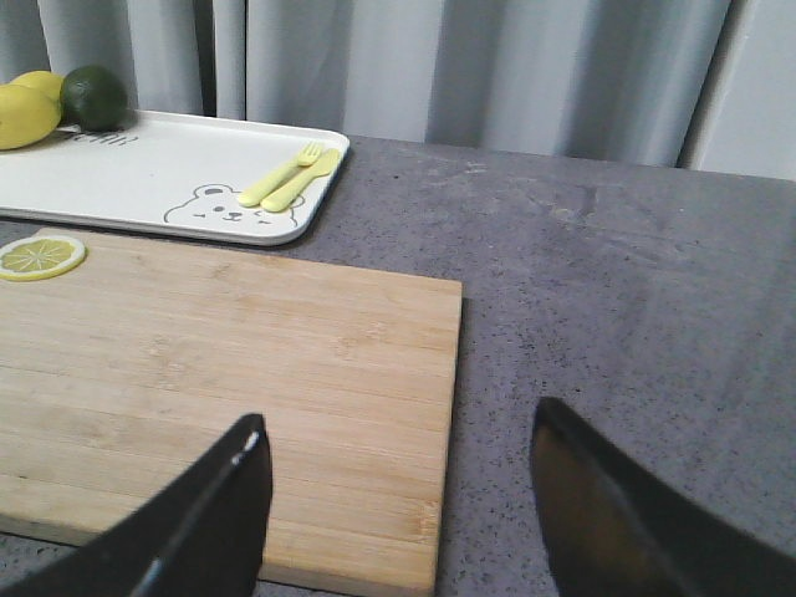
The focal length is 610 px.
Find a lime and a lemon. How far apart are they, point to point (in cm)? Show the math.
Lime: pixel (92, 92), depth ≈ 64.5 cm
Lemon: pixel (29, 112), depth ≈ 60.7 cm
Gap in the image plane ≈ 5.4 cm
Depth gap = 64.5 − 60.7 = 3.8 cm
Total distance = √(gap in the image plane² + depth gap²) = √(5.4² + 3.8²) = 6.6 cm
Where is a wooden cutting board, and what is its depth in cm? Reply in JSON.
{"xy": [137, 353], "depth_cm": 35.7}
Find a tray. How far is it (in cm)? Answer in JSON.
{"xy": [167, 174], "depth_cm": 59.9}
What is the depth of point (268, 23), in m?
0.702
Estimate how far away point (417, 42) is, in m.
0.701
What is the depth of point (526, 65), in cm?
70.2
